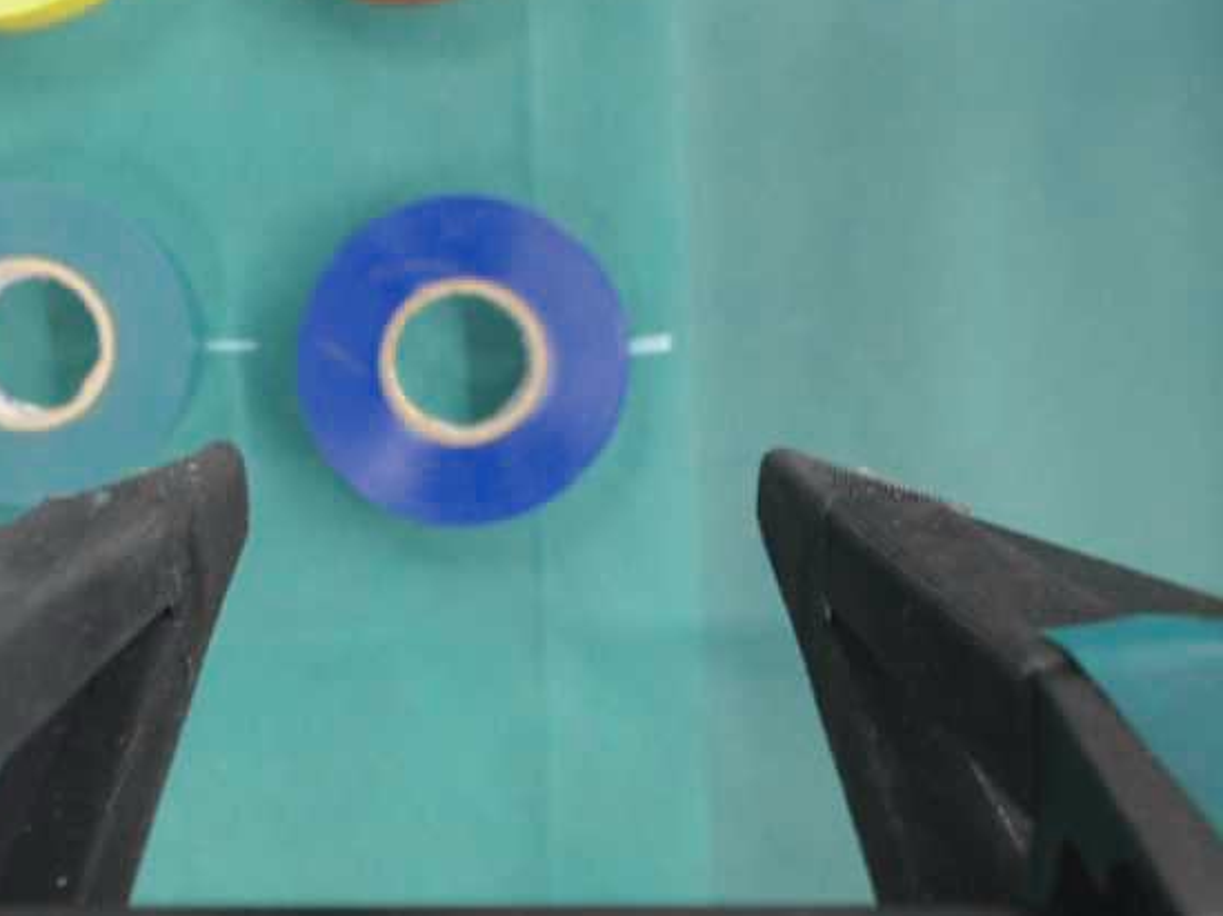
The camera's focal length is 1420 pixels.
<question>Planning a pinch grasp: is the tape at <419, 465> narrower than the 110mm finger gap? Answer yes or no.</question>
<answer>Yes</answer>
